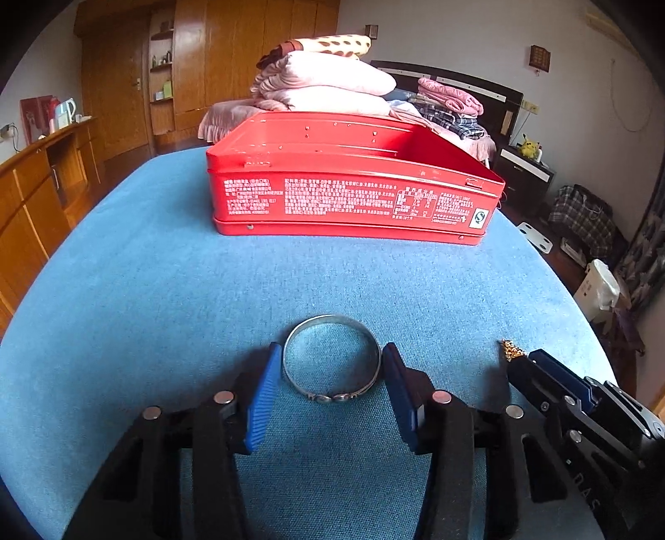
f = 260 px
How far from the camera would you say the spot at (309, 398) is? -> 108 mm
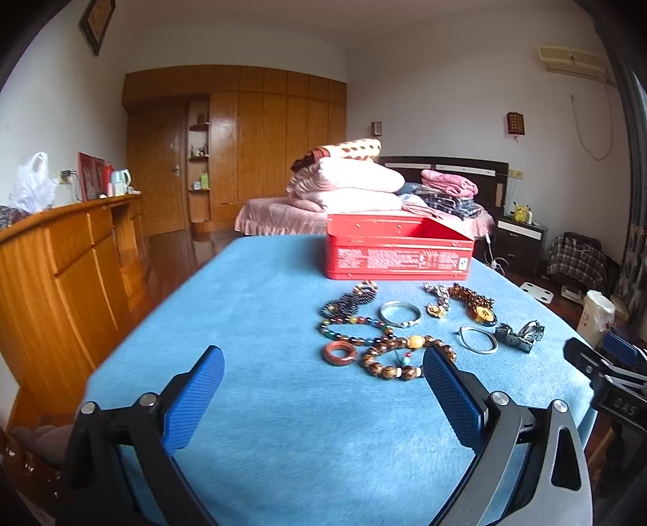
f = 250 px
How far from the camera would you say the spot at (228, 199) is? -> 3240 mm
